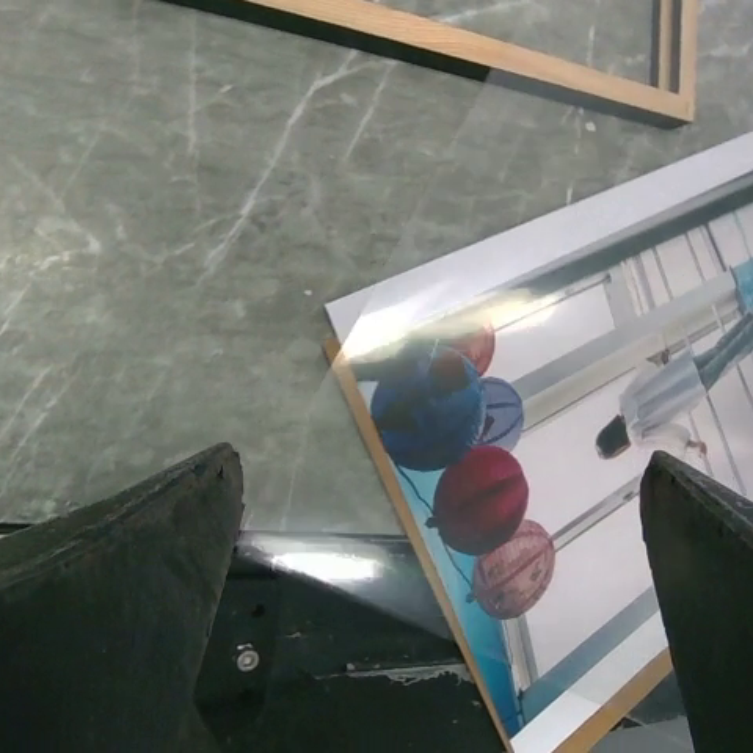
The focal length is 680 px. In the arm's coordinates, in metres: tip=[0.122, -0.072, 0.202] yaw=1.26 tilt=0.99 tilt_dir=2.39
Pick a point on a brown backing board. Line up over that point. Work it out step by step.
Brown backing board: at (634, 694)
Spot straight below the gripper: (231, 404)
Gap right in the image ≈ 0.251 m
Gap up in the image ≈ -0.198 m
Image right, in the arm's axes = (cos(yaw), sin(yaw)) = (cos(1.26), sin(1.26)) = (0.306, 0.952)
Image up, in the arm's axes = (-sin(yaw), cos(yaw)) = (-0.952, 0.306)
Move = gap right · image right + gap up · image up = 0.251 · (0.306, 0.952) + (-0.198) · (-0.952, 0.306) = (0.265, 0.178) m
New position = tip + move = (0.122, -0.072) + (0.265, 0.178) = (0.387, 0.106) m
Distance to move = √(0.265² + 0.178²) = 0.319 m
Already lined up (within 0.02 m)? 0.319 ≥ 0.02, so no
